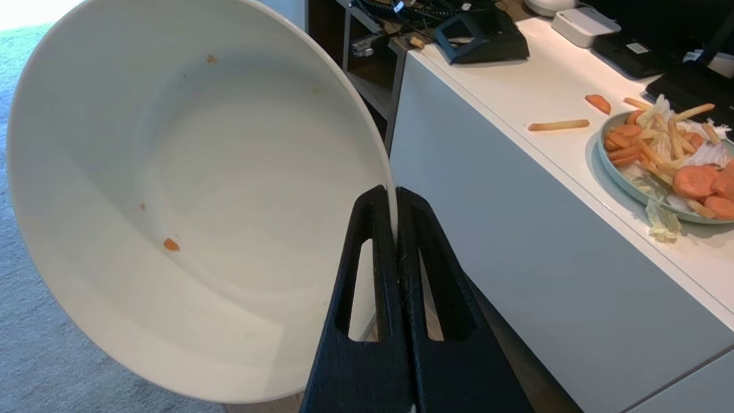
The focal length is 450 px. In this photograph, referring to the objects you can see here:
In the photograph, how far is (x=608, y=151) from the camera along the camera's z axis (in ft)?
1.96

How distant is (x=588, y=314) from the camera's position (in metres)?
0.60

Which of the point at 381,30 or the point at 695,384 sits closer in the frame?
the point at 695,384

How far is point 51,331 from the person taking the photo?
2.567 ft

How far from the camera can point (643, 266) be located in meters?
0.51

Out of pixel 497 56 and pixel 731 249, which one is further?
pixel 497 56

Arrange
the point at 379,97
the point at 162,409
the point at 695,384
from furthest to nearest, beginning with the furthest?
the point at 379,97
the point at 162,409
the point at 695,384

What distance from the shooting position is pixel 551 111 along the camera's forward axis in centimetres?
66.0

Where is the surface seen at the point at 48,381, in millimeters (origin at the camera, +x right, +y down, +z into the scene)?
(-536, 295, 726)

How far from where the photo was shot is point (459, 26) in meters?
0.75

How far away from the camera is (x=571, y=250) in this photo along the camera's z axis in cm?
58.7

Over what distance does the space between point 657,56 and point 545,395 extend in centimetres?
60.9

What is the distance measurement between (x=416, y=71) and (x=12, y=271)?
856mm

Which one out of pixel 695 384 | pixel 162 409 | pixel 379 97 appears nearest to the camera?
pixel 695 384

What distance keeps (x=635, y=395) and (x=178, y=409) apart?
67.8 centimetres

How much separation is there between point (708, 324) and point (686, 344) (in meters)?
0.04

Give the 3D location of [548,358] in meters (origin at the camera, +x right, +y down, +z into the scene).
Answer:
(0.286, 0.243, 0.713)

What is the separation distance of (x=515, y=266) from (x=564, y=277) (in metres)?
0.09

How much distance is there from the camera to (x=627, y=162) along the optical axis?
0.56m

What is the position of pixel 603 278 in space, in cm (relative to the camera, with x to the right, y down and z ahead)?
(29.1, 9.0, 56.0)

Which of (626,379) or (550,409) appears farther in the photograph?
(550,409)

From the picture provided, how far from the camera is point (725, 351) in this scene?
461mm

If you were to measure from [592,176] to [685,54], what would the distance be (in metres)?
0.38
